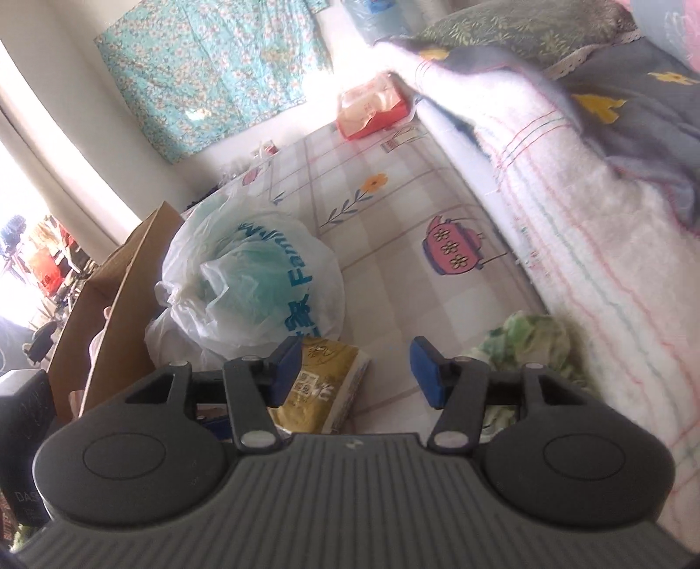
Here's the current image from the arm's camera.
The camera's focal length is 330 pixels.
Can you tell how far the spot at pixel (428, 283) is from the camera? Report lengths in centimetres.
25.8

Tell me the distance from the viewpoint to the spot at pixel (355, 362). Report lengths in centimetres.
21.9

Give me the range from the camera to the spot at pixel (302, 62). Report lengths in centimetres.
160.1

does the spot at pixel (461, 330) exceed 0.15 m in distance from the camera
Yes

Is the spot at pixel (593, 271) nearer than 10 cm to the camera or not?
No

